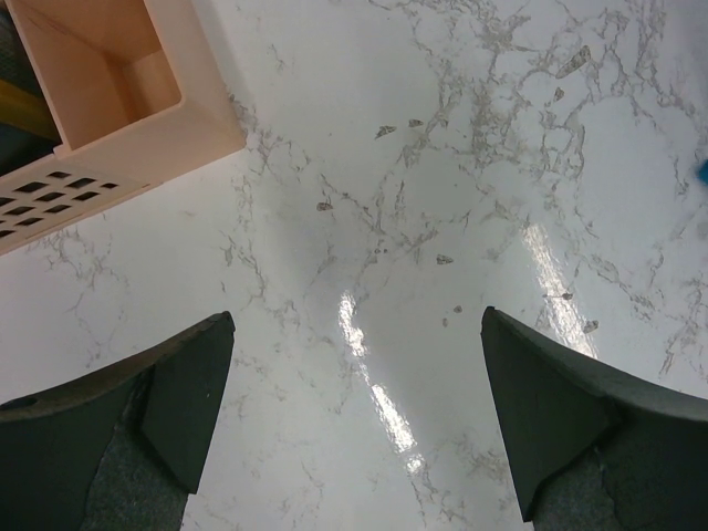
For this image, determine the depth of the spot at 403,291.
Approximately 28.6 centimeters.
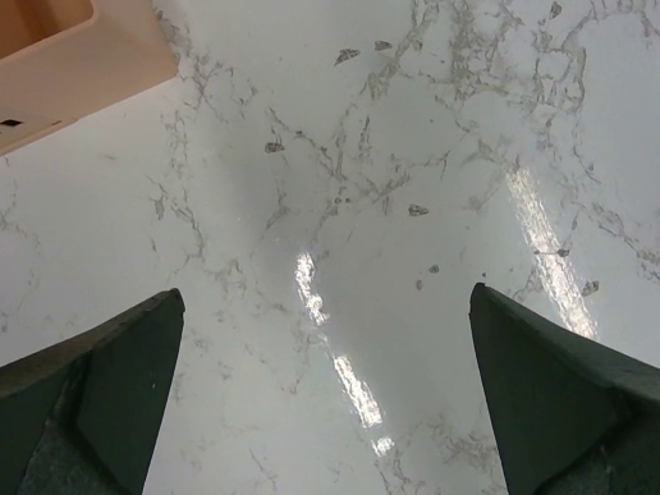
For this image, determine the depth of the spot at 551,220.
Approximately 27.1 centimeters.
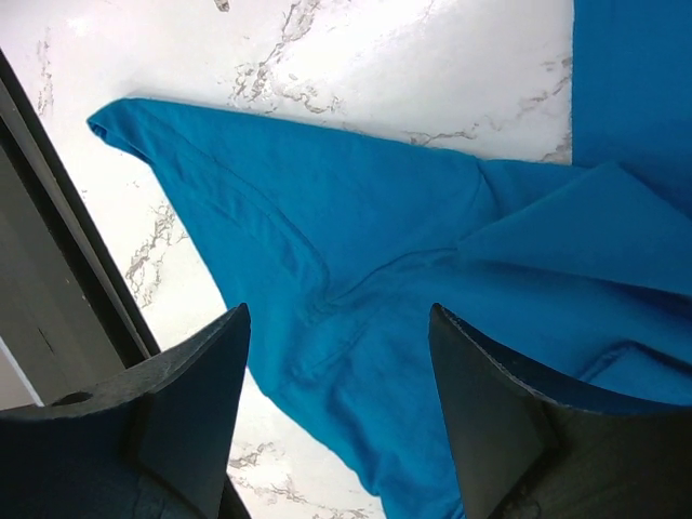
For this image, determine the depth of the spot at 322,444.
Approximately 24.8 centimeters.
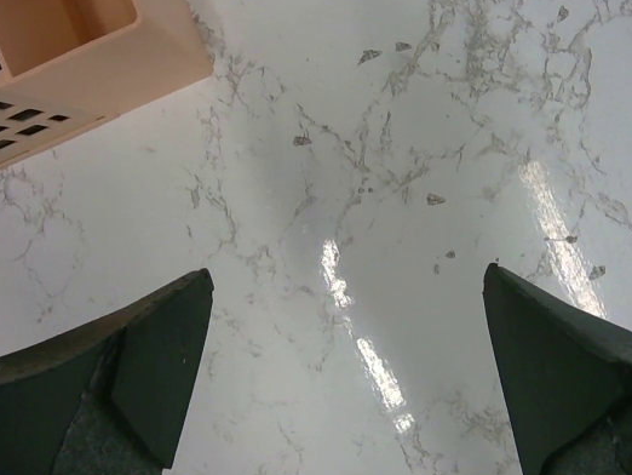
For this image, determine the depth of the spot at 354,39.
Approximately 26.9 centimeters.
